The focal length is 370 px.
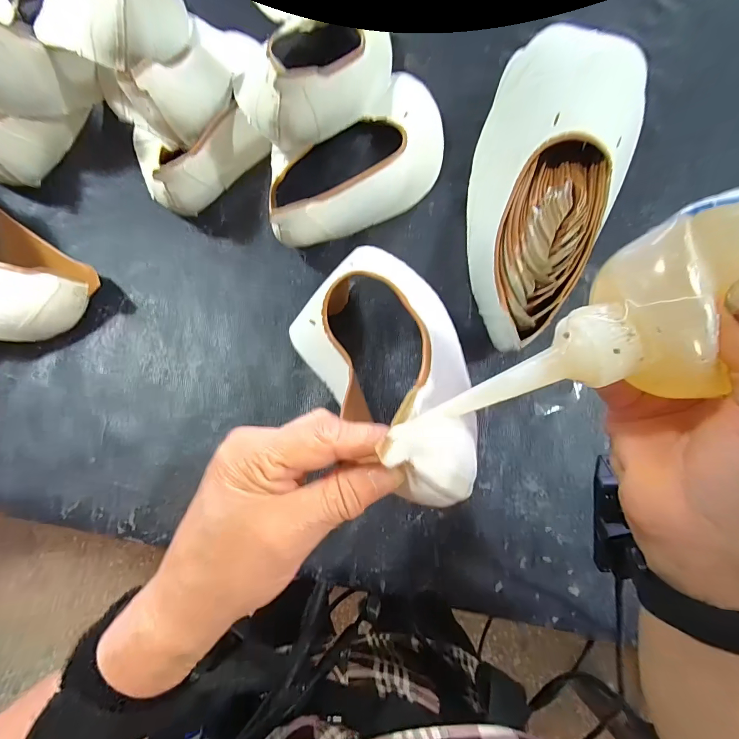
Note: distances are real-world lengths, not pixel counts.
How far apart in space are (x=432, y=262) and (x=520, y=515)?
24.3cm

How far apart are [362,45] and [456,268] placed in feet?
0.78

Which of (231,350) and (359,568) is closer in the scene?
(359,568)

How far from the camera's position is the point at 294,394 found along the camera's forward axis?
13.32 inches

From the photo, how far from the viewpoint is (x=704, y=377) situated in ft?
0.43

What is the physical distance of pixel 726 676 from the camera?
16.2 centimetres

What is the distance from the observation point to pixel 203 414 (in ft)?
1.10

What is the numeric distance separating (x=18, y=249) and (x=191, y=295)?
16.7 centimetres

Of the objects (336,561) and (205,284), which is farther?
(205,284)

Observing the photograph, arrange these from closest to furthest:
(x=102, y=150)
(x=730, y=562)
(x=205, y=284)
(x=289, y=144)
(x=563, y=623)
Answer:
(x=730, y=562) → (x=563, y=623) → (x=289, y=144) → (x=205, y=284) → (x=102, y=150)

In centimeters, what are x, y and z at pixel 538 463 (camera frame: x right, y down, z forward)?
(14.7, 8.2, 32.5)

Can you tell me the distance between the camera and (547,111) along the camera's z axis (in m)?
0.32

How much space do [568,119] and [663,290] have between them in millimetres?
264

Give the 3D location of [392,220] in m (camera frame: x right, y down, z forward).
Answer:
(0.024, -0.152, 0.382)

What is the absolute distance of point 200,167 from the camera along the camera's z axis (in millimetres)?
336

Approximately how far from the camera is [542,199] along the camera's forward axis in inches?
12.01

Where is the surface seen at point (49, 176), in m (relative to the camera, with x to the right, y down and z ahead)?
(-0.332, -0.200, 0.388)

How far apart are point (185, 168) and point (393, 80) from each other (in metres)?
0.25

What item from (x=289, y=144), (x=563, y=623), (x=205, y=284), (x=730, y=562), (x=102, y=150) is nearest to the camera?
(x=730, y=562)

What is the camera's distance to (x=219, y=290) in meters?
0.36

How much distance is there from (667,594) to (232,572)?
7.56 inches

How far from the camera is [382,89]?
1.303 ft

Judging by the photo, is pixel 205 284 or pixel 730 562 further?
pixel 205 284
